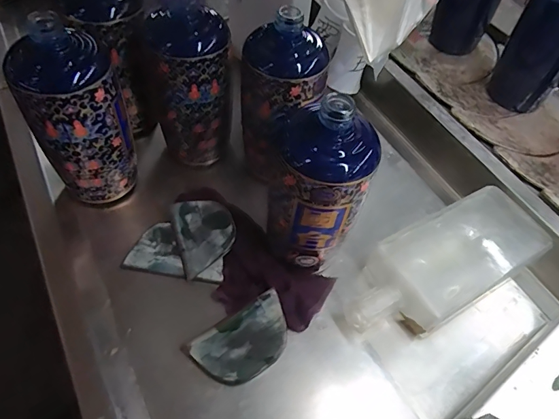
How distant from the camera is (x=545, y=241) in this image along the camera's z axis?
1.354 feet

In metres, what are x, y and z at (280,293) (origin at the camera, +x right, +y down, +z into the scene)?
(0.001, 0.078, 0.387)

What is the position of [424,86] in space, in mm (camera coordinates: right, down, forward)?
(199, -170, 558)

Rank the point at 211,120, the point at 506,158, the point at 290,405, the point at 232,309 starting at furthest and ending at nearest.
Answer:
the point at 506,158 > the point at 211,120 > the point at 232,309 > the point at 290,405

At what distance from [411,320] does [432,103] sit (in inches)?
11.52

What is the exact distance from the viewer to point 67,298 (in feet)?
1.281

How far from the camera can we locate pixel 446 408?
358mm

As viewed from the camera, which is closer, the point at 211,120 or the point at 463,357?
the point at 463,357

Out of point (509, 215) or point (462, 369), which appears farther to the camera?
point (509, 215)

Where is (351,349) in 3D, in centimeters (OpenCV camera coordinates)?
(6.7, 12.9, 38.3)

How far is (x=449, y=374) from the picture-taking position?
1.230 ft

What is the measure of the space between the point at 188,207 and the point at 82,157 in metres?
0.108

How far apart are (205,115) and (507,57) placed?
40.3 cm

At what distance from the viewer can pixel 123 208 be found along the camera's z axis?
0.469 meters

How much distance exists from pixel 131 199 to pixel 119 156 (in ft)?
0.245

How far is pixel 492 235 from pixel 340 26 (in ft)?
1.157

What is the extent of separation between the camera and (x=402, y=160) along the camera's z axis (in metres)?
0.522

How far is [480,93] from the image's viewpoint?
57.1 cm

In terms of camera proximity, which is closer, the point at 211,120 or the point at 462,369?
the point at 462,369

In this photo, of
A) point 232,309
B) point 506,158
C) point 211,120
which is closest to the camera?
point 232,309

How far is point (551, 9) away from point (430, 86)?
158 mm

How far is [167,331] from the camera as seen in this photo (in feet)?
1.257

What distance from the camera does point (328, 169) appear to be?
0.312 m
